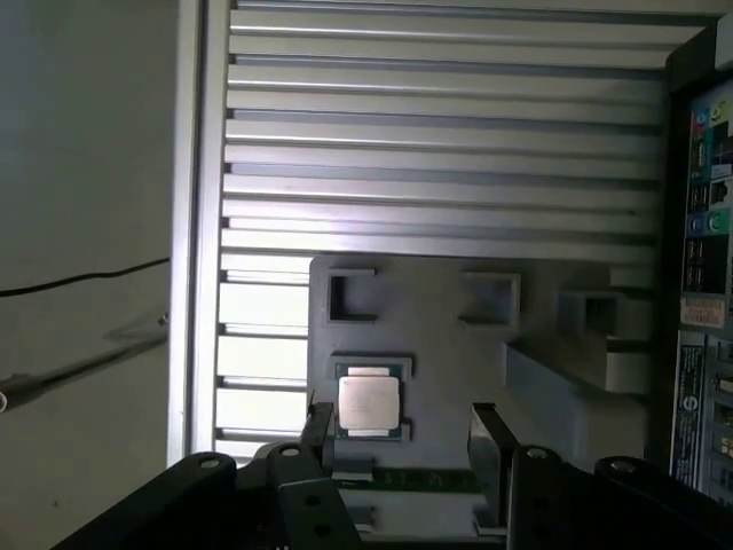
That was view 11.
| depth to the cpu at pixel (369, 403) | 31.5 centimeters. |
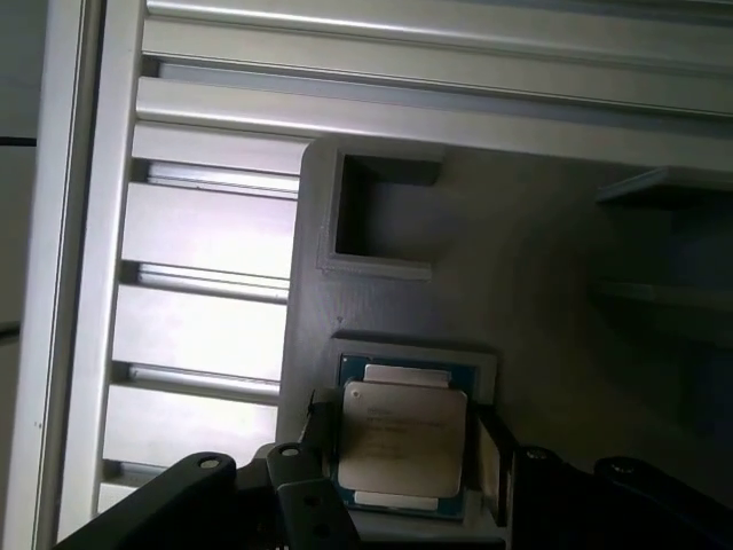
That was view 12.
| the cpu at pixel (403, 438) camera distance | 15.4 centimeters. |
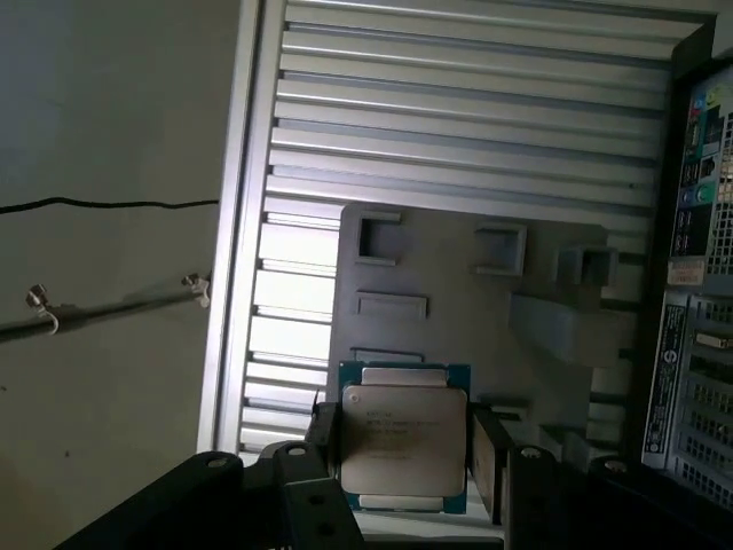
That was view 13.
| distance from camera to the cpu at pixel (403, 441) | 15.5 centimeters. |
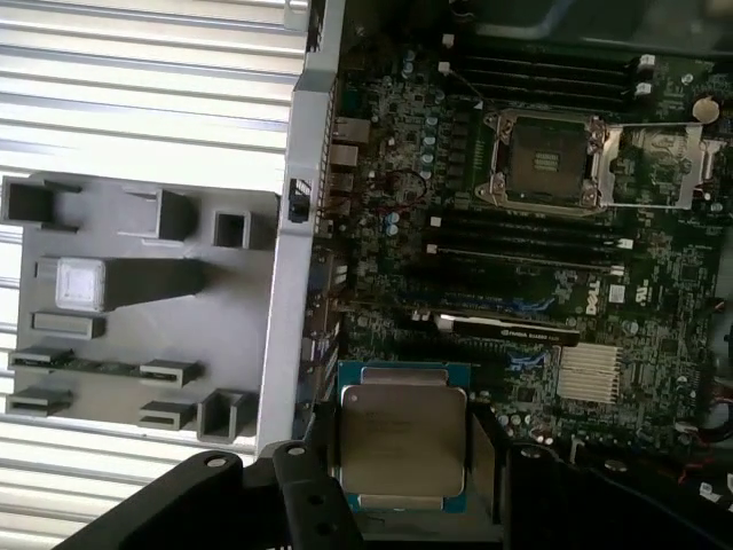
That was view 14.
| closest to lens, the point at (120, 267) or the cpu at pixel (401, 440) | The cpu at pixel (401, 440). |
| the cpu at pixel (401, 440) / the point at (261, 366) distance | 24.8 centimeters. |
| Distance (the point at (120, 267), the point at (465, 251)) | 23.5 centimeters. |
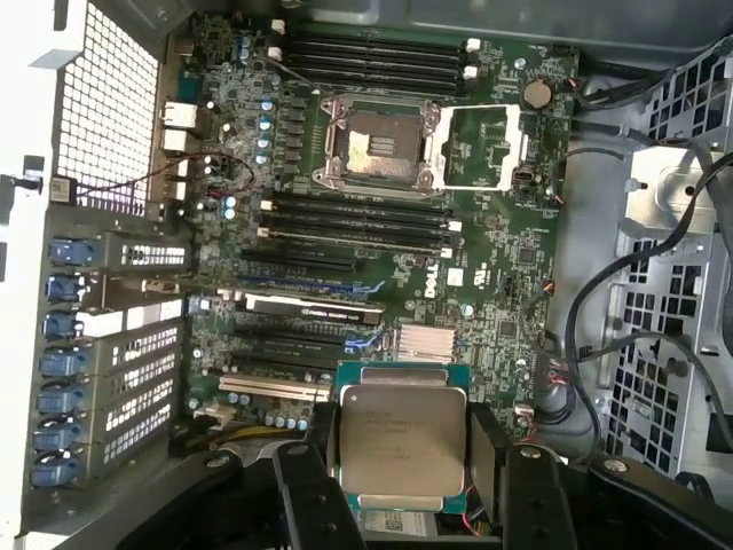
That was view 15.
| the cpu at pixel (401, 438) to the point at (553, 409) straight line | 24.9 centimeters. |
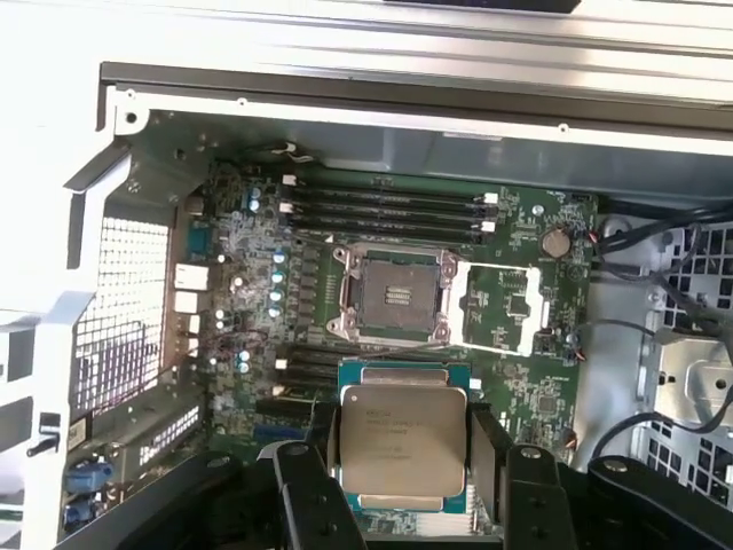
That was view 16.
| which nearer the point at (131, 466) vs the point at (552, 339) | The point at (131, 466). |
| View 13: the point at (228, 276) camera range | 38.1 centimeters. |
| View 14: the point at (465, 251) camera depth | 34.7 centimeters. |
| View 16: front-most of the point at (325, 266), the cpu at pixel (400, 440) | The cpu at pixel (400, 440). |
